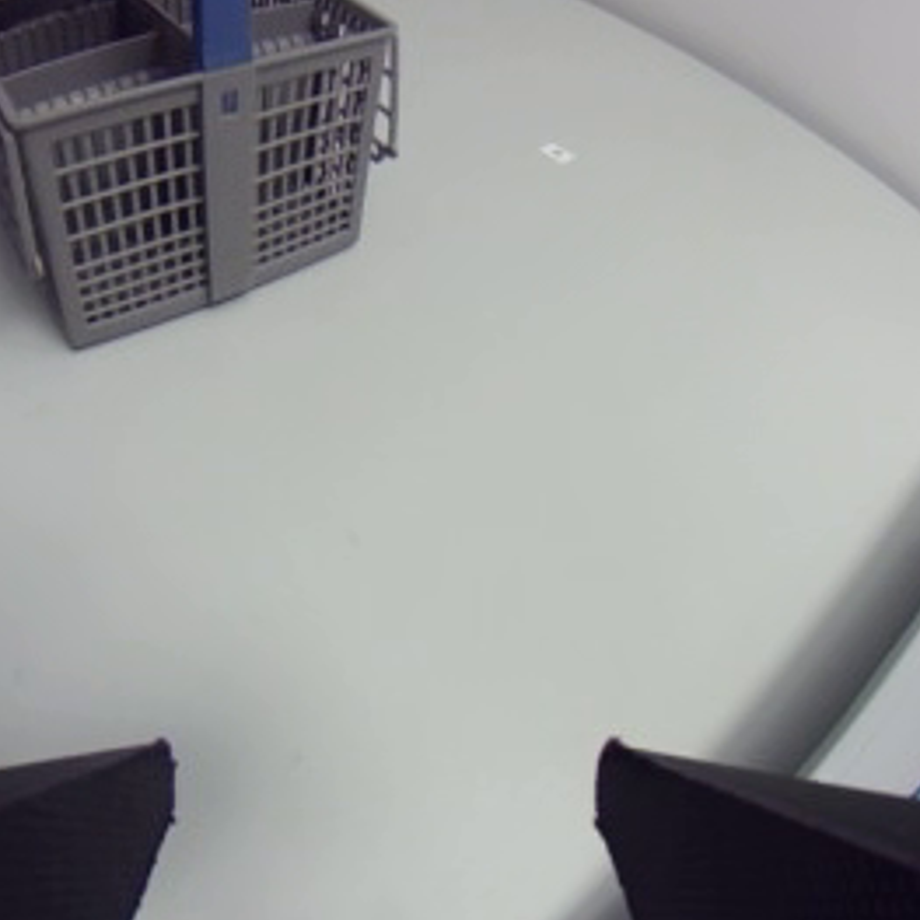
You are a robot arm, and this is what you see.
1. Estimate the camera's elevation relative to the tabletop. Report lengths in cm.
24.7 centimetres
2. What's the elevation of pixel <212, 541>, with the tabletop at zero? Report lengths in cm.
0.0 centimetres
